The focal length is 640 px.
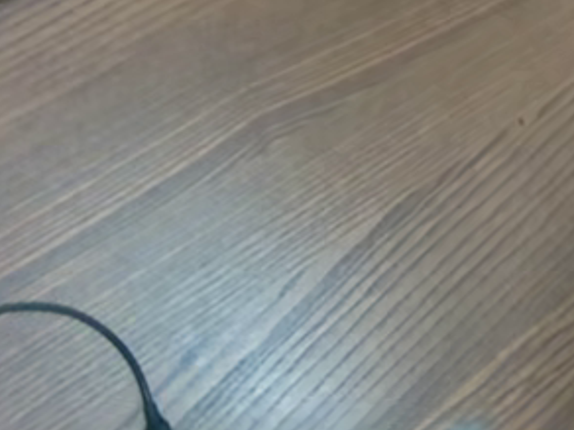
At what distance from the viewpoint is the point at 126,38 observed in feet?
1.476

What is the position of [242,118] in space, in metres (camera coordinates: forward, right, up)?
(0.438, -0.027, 0.063)

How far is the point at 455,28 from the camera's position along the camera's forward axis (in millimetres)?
487

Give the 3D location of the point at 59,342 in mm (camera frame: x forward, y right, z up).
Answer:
(373, -123, -71)

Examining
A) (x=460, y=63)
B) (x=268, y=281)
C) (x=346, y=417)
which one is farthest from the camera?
(x=460, y=63)

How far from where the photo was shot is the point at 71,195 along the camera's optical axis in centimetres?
40.6

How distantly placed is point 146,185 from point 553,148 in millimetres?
290

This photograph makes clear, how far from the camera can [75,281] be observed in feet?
1.267

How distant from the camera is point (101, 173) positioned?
16.25 inches

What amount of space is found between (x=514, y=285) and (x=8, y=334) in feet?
1.006

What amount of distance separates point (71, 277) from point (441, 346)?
0.224m

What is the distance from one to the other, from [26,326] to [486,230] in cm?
28.9

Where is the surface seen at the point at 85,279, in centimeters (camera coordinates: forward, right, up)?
(38.8, -11.3, -3.8)

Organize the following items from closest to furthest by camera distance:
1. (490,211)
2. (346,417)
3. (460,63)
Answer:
1. (346,417)
2. (490,211)
3. (460,63)

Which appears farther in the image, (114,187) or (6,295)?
(114,187)

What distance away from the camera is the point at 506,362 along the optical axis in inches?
15.53

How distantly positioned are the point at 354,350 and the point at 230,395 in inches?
3.06

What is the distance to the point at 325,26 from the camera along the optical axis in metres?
0.473

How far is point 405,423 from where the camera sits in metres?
0.374

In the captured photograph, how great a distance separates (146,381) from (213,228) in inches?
3.88

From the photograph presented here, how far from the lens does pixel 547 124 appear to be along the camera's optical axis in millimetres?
466

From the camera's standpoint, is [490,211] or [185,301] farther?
[490,211]
